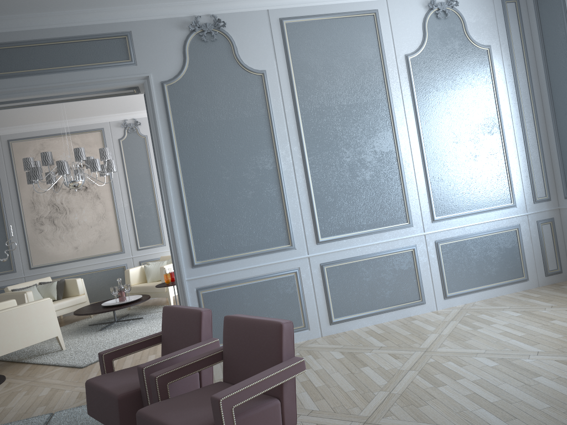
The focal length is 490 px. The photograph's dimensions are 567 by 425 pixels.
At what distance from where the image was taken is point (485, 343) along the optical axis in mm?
3214

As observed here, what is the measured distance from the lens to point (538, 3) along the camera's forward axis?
14.0 ft

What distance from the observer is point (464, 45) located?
4.26 metres

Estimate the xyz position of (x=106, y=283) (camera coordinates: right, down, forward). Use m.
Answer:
(-2.56, 1.15, 7.08)

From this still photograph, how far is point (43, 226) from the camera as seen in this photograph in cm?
693

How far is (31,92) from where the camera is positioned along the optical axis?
11.7 ft

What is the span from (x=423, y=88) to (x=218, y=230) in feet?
6.91

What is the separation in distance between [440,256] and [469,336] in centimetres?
90

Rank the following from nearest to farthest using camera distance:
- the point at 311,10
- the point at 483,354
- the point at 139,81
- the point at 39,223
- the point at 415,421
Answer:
1. the point at 415,421
2. the point at 483,354
3. the point at 139,81
4. the point at 311,10
5. the point at 39,223

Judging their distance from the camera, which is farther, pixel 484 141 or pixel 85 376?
pixel 484 141

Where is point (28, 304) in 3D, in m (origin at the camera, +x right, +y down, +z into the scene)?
(-2.46, 0.97, 4.74)

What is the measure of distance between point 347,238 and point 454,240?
0.95m

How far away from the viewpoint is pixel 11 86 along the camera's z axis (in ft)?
11.6

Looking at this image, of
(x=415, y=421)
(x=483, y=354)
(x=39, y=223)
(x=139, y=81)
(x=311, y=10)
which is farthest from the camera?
(x=39, y=223)

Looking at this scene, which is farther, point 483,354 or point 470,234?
point 470,234

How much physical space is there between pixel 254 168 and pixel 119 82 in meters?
1.20

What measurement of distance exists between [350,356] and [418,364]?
0.51 metres

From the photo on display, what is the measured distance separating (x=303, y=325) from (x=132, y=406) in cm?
180

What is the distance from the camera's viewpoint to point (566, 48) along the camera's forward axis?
4.06 meters

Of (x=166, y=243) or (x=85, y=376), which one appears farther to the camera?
(x=166, y=243)

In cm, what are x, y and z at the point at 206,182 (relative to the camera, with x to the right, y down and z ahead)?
(-60, -17, 379)

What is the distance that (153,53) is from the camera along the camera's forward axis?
3733 millimetres

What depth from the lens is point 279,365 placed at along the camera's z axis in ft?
6.77
